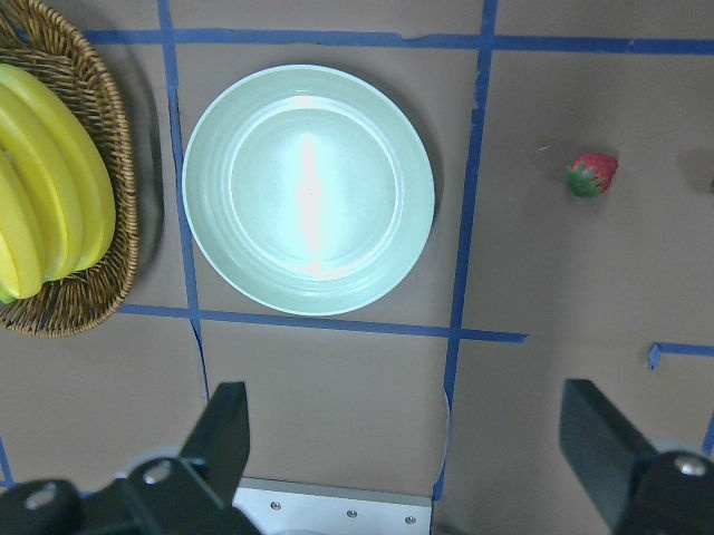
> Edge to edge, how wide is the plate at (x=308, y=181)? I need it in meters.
0.196 meters.
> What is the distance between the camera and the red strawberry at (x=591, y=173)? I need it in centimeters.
37.0 centimeters.
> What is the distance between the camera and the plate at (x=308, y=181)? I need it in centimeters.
41.7 centimeters.
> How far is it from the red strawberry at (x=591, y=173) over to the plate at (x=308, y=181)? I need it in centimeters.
21.2 centimeters.
